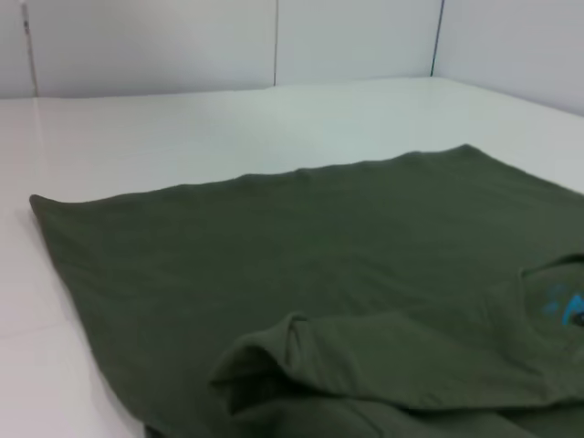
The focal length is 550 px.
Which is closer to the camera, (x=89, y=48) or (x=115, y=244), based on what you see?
(x=115, y=244)

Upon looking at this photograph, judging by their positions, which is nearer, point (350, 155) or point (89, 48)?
point (350, 155)

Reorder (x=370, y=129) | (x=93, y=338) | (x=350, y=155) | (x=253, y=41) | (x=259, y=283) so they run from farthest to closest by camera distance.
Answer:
(x=253, y=41), (x=370, y=129), (x=350, y=155), (x=259, y=283), (x=93, y=338)

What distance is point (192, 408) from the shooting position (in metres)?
0.283

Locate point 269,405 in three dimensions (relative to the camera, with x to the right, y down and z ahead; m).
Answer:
(-0.008, 0.093, 0.285)

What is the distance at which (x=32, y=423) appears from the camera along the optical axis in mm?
275

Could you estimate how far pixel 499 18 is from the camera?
1047 millimetres

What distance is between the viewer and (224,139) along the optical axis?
0.710 m

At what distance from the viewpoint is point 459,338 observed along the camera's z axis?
35.2 centimetres

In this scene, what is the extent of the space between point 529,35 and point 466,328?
82.4cm

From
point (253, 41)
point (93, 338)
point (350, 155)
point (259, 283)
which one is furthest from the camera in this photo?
point (253, 41)

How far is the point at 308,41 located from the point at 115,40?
343 mm

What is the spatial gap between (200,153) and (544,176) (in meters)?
0.400

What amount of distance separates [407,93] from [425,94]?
0.033 meters

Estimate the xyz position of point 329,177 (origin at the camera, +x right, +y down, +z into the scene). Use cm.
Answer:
(4.8, -4.9, 60.1)

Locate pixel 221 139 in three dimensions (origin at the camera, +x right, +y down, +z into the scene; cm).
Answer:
(-8.1, -10.7, 70.9)

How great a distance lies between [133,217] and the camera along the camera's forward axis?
483mm

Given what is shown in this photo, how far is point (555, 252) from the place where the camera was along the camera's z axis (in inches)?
18.53

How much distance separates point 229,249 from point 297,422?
0.190 m

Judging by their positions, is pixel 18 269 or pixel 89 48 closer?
pixel 18 269

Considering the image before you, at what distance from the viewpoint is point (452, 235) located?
0.486 meters

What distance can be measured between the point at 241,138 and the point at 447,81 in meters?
0.613

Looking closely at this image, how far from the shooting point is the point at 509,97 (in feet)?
3.435
